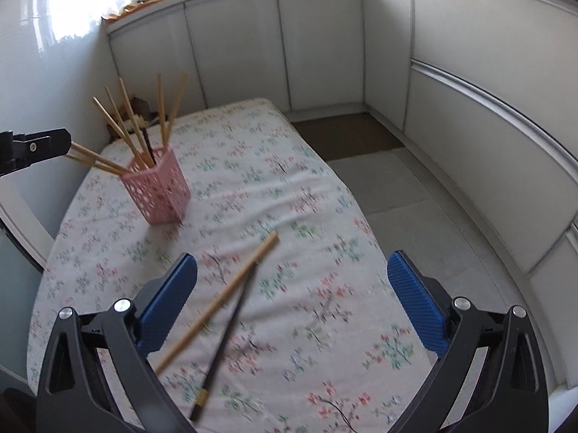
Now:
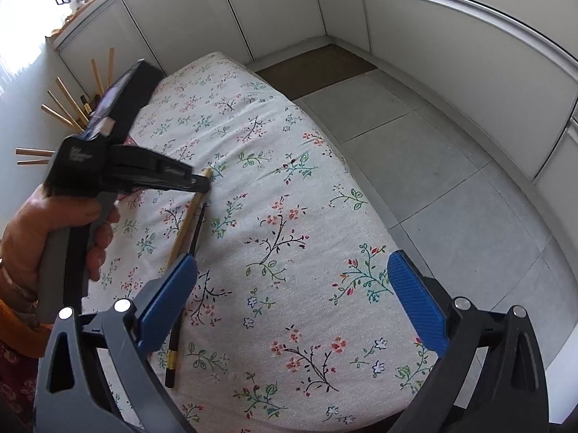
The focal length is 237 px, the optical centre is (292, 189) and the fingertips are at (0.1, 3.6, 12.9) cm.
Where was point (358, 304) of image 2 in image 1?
[384, 370]
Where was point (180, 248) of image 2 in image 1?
[226, 297]
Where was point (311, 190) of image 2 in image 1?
[357, 274]
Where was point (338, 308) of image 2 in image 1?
[368, 371]
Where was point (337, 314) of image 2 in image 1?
[366, 375]
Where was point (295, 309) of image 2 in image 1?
[333, 369]
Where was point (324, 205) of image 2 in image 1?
[367, 289]
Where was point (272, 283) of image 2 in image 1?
[315, 346]
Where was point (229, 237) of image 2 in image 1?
[279, 301]
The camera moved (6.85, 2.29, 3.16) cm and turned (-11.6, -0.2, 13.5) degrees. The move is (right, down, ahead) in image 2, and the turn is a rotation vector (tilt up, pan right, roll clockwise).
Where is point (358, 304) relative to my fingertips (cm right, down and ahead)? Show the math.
Match in image 1: (384, 370)
Lens distortion: too large to triangulate
Estimated depth ≈ 15.2 cm
Right of the camera ≈ 4.7 cm
Down from the camera ≈ 8.3 cm
Offset = (right, down, depth) - fingertips = (4.7, 8.3, 15.2) - (0.1, 3.6, 12.9) = (4.6, 4.7, 2.3) cm
Would the fingertips close on that exact spot? no
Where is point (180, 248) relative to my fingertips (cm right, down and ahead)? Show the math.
Match in image 1: (226, 297)
Lens distortion: too large to triangulate
Estimated depth ≈ 22.6 cm
Right of the camera ≈ -11.8 cm
Down from the camera ≈ 6.2 cm
Offset = (right, down, depth) - fingertips = (-11.8, 6.2, 22.6) - (0.1, 3.6, 12.9) = (-11.9, 2.6, 9.7) cm
Would the fingertips close on that exact spot? no
